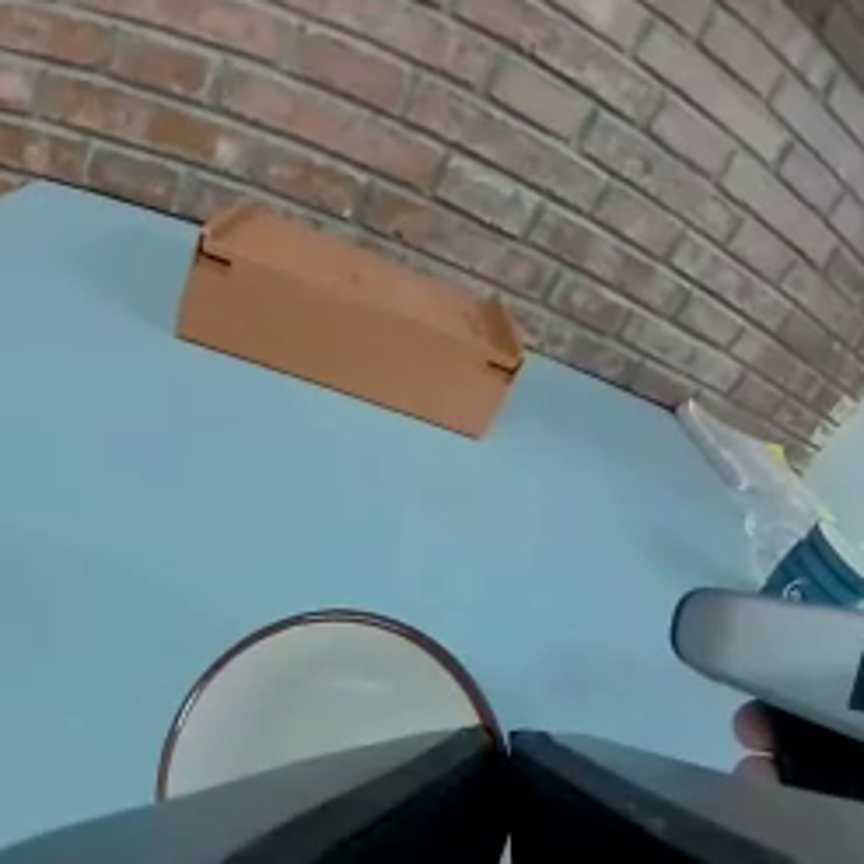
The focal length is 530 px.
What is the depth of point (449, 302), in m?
0.429
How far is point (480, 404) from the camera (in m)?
0.397
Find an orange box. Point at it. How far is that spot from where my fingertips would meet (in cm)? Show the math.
Where the fingertips would meet: pixel (519, 721), depth ~ 11.0 cm
Orange box: pixel (351, 323), depth ~ 34.4 cm
Forward = object depth - fingertip depth = 34.4 - 11.0 = 23.4 cm
Right of the fingertips ~ -9.7 cm
Down from the fingertips ~ -15.8 cm
Distance = sqrt(forward**2 + right**2 + down**2) = sqrt(23.4**2 + (-9.7)**2 + (-15.8)**2) = 29.9 cm
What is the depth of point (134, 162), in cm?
43.0
